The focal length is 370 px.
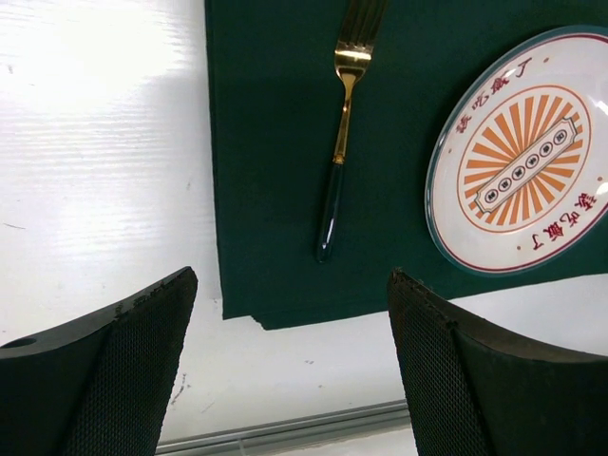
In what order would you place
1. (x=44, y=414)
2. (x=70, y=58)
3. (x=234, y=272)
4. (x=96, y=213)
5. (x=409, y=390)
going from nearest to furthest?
(x=44, y=414), (x=409, y=390), (x=70, y=58), (x=96, y=213), (x=234, y=272)

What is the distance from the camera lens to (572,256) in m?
0.38

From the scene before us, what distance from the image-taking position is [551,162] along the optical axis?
1.025ft

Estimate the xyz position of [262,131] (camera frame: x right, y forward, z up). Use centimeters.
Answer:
(-2.7, 24.7, 6.6)

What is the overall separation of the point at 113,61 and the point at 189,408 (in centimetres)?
30.8

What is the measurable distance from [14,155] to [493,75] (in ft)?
1.02

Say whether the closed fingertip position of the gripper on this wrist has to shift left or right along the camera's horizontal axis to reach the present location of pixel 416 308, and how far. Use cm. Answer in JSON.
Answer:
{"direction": "right", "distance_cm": 3.8}

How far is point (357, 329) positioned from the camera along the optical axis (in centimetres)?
36.3

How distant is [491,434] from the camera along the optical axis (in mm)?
68

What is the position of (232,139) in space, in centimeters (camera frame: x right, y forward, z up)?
(-4.7, 24.4, 6.0)

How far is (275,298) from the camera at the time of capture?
309 millimetres

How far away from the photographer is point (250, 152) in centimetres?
25.2

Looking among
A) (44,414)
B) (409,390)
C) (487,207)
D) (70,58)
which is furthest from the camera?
(487,207)

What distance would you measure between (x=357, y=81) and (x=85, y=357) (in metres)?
0.23

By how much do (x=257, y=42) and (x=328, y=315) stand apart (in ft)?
0.74

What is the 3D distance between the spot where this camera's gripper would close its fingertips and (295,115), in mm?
136

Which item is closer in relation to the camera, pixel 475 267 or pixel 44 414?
pixel 44 414

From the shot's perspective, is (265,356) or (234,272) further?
(265,356)

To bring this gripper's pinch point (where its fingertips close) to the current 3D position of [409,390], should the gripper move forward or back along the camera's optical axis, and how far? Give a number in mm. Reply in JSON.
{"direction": "back", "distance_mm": 36}

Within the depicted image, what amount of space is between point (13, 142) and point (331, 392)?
0.35m

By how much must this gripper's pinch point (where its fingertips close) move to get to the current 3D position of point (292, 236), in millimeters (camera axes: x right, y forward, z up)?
(-3, 140, 13)

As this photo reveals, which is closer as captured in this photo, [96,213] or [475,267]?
[96,213]

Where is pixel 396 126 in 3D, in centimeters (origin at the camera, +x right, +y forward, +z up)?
(6.7, 27.0, 7.6)

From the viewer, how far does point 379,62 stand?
0.25 metres

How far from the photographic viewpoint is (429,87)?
262 mm

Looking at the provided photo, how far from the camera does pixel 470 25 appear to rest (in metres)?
0.25

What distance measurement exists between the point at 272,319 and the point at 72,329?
24.3 centimetres
